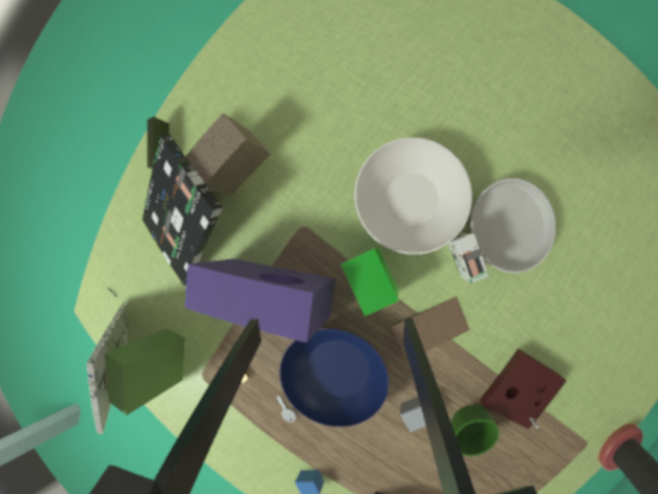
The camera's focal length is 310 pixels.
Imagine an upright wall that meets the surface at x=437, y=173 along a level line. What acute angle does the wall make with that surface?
approx. 47°
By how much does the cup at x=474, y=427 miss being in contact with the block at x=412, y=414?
approx. 0.03m
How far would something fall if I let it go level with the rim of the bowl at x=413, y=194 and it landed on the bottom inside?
approx. 0.04m
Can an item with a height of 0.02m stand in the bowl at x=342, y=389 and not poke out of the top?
yes
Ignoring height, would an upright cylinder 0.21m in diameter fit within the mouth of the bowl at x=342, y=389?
no
